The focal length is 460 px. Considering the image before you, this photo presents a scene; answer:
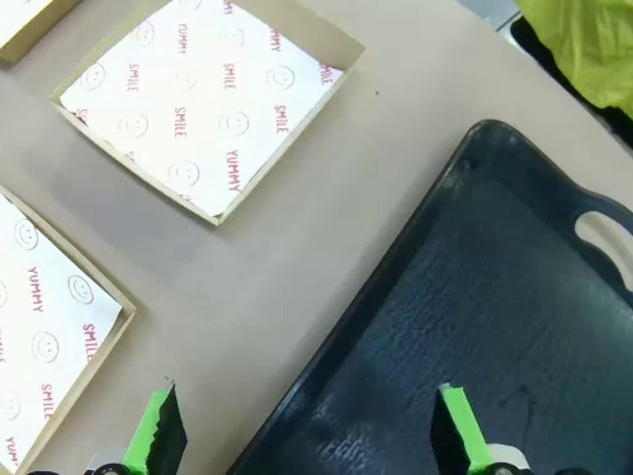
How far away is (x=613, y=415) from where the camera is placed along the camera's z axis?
0.27 meters

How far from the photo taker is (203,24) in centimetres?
28.6

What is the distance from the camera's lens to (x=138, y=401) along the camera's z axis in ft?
0.74

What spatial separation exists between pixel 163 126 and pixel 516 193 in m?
0.23

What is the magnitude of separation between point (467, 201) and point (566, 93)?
15.6 centimetres

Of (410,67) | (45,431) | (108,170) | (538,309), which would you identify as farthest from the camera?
(410,67)

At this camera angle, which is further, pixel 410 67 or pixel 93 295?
pixel 410 67

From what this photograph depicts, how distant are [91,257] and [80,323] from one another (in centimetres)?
3.8

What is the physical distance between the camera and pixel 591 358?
0.27 meters

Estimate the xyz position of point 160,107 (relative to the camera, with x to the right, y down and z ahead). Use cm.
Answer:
(-9.6, -8.2, 26.7)

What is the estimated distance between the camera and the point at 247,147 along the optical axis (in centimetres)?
26.9

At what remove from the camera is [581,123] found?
1.070 ft

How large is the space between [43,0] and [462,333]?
0.38m

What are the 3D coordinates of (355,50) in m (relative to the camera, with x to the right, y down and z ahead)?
(0.026, -0.121, 0.281)

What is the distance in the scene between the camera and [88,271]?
0.752 ft

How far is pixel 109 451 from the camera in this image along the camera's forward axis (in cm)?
21.5

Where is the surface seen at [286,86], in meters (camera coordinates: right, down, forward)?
(-0.019, -0.096, 0.284)

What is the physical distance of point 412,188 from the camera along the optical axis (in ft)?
0.92

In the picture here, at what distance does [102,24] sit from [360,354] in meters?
0.28

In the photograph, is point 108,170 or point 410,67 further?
point 410,67

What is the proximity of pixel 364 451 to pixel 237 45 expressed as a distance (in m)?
0.26

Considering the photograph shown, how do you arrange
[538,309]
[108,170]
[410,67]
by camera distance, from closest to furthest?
[108,170] → [538,309] → [410,67]

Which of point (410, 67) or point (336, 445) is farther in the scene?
point (410, 67)
